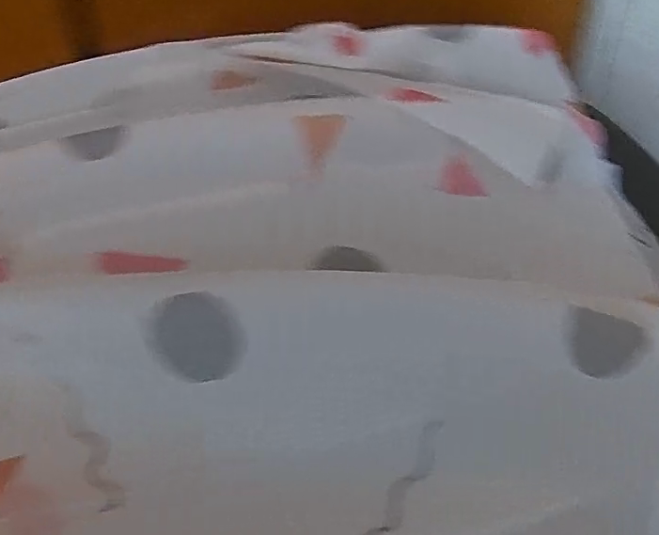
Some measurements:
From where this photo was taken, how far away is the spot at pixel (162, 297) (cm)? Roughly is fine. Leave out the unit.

19

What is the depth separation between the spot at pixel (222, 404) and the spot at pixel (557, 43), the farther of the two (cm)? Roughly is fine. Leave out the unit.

25

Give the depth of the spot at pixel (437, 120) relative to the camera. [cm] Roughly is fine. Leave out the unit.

29

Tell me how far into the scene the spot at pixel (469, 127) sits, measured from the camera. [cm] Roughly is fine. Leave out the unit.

29

